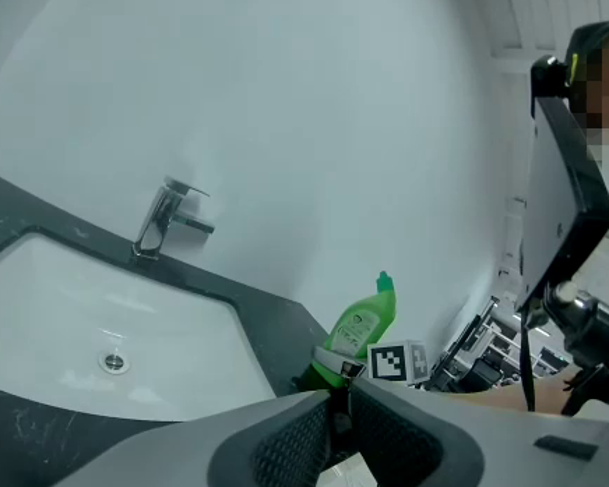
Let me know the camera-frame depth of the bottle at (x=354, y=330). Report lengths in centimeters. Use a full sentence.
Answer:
The bottle at (x=354, y=330) has a depth from the camera of 35 cm.
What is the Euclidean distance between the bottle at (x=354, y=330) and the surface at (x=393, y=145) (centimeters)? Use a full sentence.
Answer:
The Euclidean distance from the bottle at (x=354, y=330) to the surface at (x=393, y=145) measures 67 cm.
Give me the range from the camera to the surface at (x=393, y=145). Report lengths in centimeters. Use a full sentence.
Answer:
The estimated depth of the surface at (x=393, y=145) from the camera is 71 cm.
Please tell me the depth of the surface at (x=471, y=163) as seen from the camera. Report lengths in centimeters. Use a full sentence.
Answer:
The range from the camera to the surface at (x=471, y=163) is 106 cm.
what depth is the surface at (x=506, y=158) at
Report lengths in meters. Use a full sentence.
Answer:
Looking through the camera, the surface at (x=506, y=158) is about 1.37 m away.
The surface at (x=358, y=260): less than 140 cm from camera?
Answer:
yes
